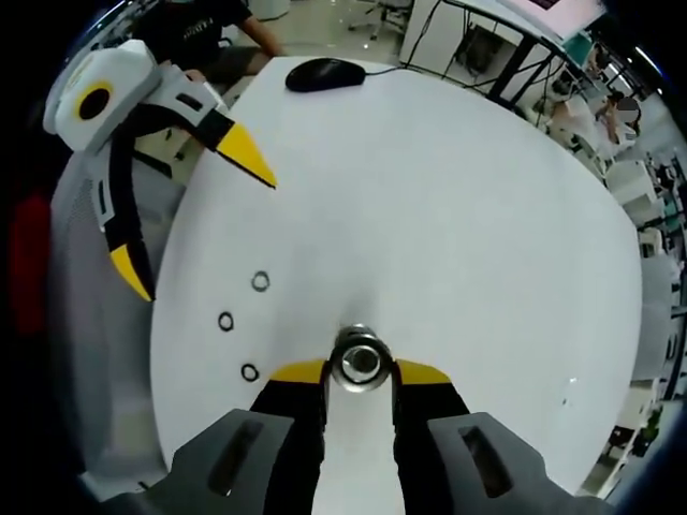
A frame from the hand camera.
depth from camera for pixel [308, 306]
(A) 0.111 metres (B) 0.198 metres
B
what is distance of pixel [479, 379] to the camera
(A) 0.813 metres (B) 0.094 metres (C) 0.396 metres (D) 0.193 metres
D
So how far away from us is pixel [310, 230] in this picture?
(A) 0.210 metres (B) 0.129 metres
A
